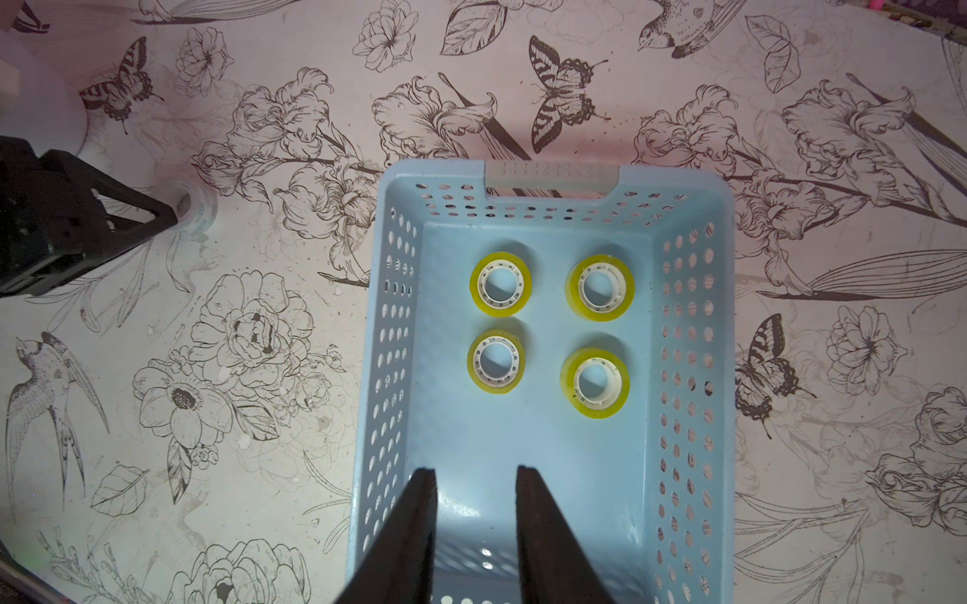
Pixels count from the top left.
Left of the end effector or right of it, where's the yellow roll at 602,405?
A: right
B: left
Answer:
A
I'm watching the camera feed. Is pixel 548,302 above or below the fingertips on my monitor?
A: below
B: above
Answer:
B
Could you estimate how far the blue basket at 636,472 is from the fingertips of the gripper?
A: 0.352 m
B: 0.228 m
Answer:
B
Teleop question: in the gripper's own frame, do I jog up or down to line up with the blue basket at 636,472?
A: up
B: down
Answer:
B
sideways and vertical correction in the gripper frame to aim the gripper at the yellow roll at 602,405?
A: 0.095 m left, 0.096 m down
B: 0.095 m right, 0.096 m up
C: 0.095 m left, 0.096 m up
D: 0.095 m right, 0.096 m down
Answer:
D
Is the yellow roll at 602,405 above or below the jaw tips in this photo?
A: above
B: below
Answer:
A
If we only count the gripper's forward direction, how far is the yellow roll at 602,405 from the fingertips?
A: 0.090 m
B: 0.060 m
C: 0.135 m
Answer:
C
